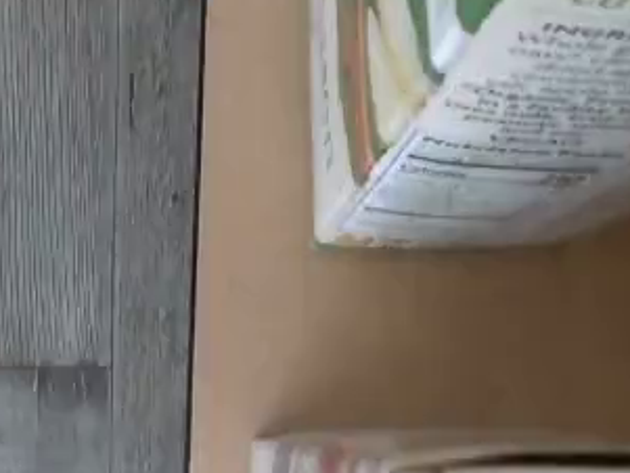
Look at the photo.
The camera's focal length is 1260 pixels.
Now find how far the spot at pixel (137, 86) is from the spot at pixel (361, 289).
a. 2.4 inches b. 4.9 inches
b. 4.9 inches
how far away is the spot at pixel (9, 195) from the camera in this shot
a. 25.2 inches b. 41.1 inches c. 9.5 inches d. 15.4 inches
d. 15.4 inches
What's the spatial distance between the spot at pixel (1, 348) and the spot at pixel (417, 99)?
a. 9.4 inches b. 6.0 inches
a. 9.4 inches
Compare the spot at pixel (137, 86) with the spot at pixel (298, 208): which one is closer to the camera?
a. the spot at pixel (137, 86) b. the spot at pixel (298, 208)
b. the spot at pixel (298, 208)
